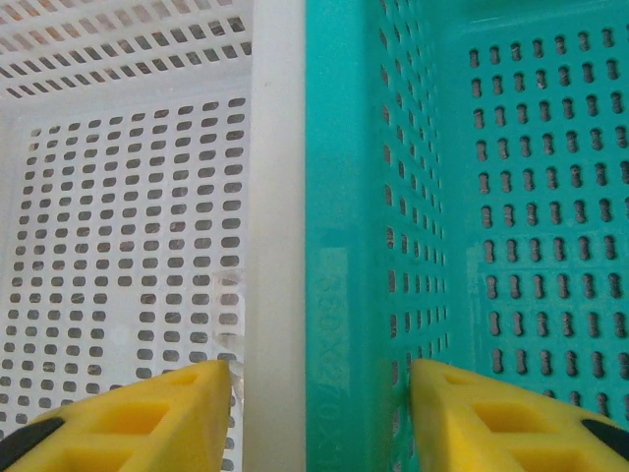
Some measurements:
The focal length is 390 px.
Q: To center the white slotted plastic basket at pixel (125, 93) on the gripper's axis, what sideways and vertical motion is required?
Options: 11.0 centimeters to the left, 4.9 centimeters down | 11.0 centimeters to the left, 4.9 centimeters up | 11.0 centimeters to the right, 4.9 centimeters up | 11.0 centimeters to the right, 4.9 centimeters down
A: 11.0 centimeters to the left, 4.9 centimeters up
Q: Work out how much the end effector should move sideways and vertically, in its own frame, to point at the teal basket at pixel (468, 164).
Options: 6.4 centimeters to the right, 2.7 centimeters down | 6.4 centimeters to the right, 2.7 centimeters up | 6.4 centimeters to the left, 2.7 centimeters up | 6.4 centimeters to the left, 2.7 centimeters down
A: 6.4 centimeters to the right, 2.7 centimeters up
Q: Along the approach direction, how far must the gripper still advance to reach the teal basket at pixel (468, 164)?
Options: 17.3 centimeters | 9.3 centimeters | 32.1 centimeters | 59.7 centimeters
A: 9.3 centimeters
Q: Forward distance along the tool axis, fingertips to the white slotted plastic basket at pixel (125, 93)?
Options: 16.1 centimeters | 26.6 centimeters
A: 16.1 centimeters
